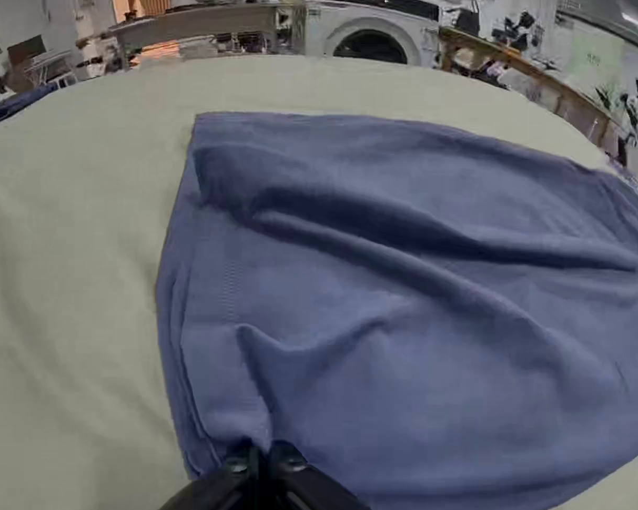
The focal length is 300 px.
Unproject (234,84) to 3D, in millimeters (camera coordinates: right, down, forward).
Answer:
(-111, -258, 395)

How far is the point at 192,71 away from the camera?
0.507 m

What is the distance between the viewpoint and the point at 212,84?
1.306 feet

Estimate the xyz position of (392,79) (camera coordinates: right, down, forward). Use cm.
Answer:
(15.6, -34.9, 53.5)

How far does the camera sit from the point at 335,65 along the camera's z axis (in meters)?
0.589

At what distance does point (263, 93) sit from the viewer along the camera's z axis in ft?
1.179

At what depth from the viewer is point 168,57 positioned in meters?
1.459

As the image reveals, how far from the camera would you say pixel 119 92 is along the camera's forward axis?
1.325ft

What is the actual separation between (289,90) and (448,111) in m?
0.240

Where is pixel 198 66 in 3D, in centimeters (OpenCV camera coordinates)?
(-23.9, -43.3, 55.6)

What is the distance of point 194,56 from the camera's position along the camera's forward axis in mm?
1487

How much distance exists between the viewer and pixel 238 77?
44.0 centimetres

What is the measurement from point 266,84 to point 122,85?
1.028 ft

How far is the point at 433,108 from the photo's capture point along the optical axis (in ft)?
1.343
